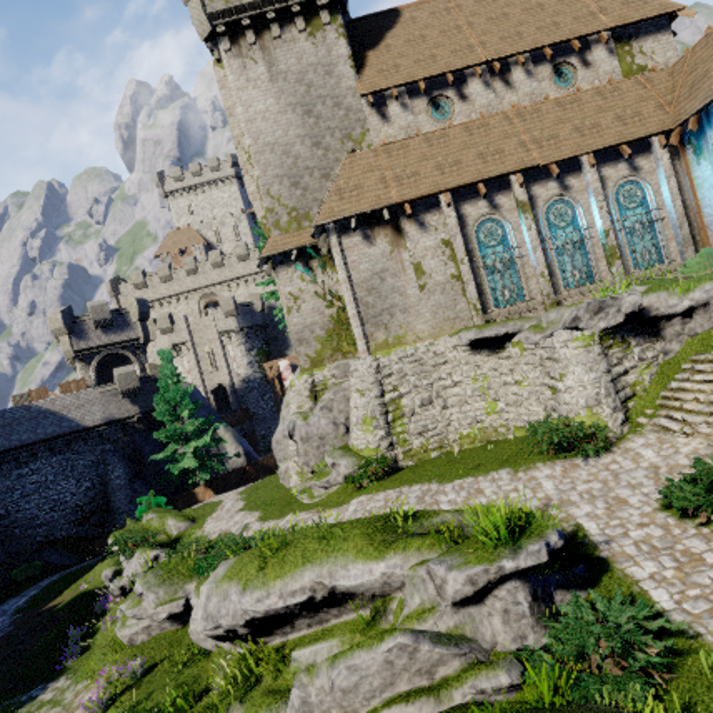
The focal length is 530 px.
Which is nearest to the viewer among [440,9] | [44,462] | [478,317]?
[478,317]

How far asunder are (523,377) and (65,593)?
25.3m

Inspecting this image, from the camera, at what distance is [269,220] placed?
82.7 ft

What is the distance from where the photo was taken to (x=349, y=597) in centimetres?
1068

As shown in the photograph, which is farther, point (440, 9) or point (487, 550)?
point (440, 9)

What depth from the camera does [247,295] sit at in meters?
61.5

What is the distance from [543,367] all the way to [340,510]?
841cm

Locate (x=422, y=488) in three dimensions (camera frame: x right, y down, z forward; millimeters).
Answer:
(2048, 4042, 16305)

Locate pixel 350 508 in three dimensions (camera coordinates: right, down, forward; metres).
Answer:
(-0.15, 4.80, 16.98)

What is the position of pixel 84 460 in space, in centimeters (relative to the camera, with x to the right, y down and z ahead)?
(-1867, 713, 3802)

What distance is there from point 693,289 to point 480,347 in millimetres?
7374

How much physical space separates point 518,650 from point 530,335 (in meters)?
12.3

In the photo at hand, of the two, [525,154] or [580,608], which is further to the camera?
[525,154]

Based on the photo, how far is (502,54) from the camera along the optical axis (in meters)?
24.0

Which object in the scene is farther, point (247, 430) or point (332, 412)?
point (247, 430)

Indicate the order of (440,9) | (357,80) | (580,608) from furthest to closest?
(440,9)
(357,80)
(580,608)

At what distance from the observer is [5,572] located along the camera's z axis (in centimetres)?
3441

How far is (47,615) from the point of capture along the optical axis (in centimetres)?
2524

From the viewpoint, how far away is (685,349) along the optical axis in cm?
1678

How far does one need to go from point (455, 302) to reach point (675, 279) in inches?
320

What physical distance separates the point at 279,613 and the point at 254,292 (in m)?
52.4

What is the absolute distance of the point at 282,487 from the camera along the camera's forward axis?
26407 mm

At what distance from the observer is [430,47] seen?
25.2 meters
